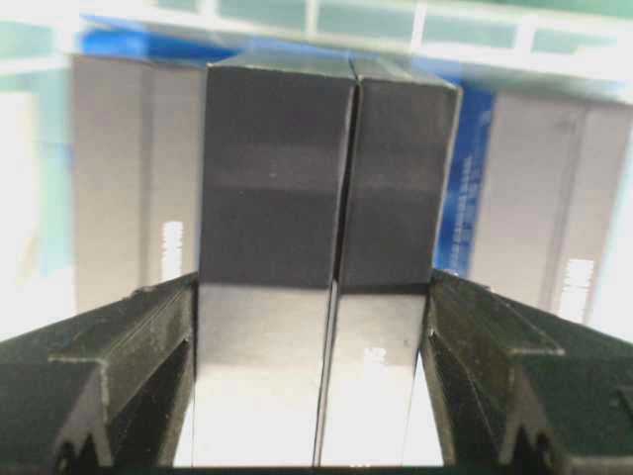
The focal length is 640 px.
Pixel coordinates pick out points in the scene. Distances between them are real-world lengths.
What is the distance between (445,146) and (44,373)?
85 mm

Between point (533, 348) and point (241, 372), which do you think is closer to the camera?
point (533, 348)

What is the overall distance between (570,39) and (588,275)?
0.095 m

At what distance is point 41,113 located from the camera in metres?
0.280

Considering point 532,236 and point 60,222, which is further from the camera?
point 60,222

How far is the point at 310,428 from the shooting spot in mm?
156

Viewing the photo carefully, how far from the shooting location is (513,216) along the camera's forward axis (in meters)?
0.240

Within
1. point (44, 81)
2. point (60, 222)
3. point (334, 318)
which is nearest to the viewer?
point (334, 318)

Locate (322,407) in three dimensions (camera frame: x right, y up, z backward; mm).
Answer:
(5, -40, -153)

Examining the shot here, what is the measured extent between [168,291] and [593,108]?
0.173 meters

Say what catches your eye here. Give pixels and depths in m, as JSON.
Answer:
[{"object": "box", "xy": [326, 197], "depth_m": 0.134}]

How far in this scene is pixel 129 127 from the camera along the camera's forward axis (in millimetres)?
242

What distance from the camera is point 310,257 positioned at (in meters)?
0.139

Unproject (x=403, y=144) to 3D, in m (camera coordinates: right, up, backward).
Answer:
(0.021, 0.019, -0.130)

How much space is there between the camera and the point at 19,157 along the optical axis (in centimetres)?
27.7

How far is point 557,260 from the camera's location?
0.243 meters

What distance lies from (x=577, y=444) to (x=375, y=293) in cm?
6.8

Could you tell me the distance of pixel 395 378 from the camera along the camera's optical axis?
0.490 ft
